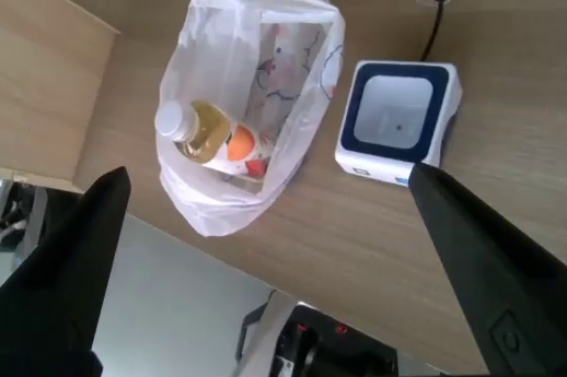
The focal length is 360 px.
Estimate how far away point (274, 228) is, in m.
0.457
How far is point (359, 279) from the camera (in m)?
0.389
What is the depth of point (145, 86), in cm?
64.9
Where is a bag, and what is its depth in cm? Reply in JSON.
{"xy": [256, 63], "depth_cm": 49.2}
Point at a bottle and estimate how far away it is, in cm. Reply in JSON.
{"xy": [215, 141], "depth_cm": 37.0}
